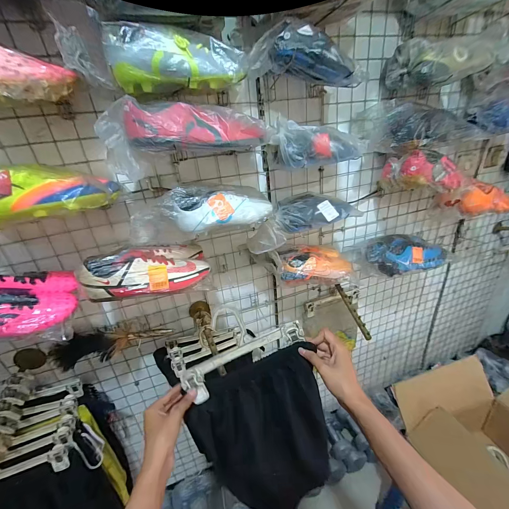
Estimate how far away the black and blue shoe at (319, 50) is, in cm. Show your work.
Edges: (269, 53), (362, 78)
Real size across the view ≈ 19.9 cm
Apparent size = √((362 − 269)² + (78 − 53)²) = 96 px
Focal length ≈ 250 px
Depth = focal length × real size ÷ apparent size = 250 × 19.9 ÷ 96 = 51.8 cm
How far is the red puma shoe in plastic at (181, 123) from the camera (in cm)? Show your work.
Edges: (98, 119), (268, 137)
Real size across the view ≈ 34.0 cm
Apparent size = √((268 − 98)² + (137 − 119)²) = 171 px
Depth = focal length × real size ÷ apparent size = 250 × 34.0 ÷ 171 = 49.7 cm
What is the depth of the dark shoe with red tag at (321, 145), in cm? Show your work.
Edges: (270, 138), (360, 156)
Real size across the view ≈ 22.9 cm
Apparent size = √((360 − 270)² + (156 − 138)²) = 92 px
Depth = focal length × real size ÷ apparent size = 250 × 22.9 ÷ 92 = 62.2 cm
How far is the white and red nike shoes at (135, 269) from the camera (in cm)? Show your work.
Edges: (77, 280), (208, 263)
Real size across the view ≈ 31.9 cm
Apparent size = √((208 − 77)² + (280 − 263)²) = 132 px
Depth = focal length × real size ÷ apparent size = 250 × 31.9 ÷ 132 = 60.4 cm
